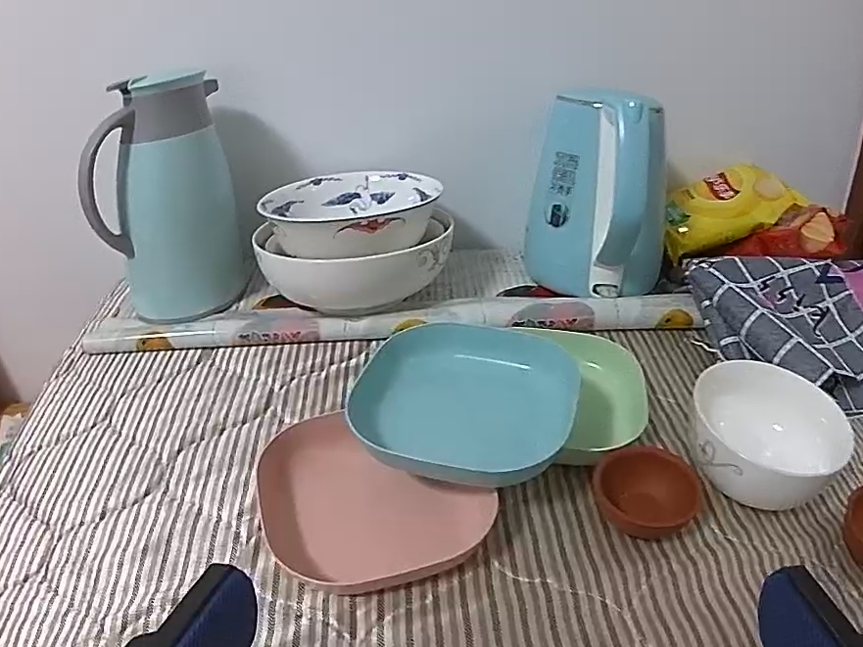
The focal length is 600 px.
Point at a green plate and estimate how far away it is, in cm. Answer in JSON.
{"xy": [614, 400], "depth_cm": 47.0}
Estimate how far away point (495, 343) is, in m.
0.43
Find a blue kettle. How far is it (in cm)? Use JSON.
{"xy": [189, 263], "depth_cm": 50.3}
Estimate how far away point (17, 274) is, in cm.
57.9
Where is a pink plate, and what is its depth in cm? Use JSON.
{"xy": [353, 524], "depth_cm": 36.1}
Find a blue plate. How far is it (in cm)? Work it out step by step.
Pixel: (467, 404)
Edges: (357, 382), (573, 422)
Apparent size = √((573 − 357)² + (422 − 382)²) = 220 px
Physical size ≈ 14.4 cm
Depth = focal length × physical size ÷ apparent size = 600 × 14.4 ÷ 220 = 39.3 cm
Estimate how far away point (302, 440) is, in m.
0.39
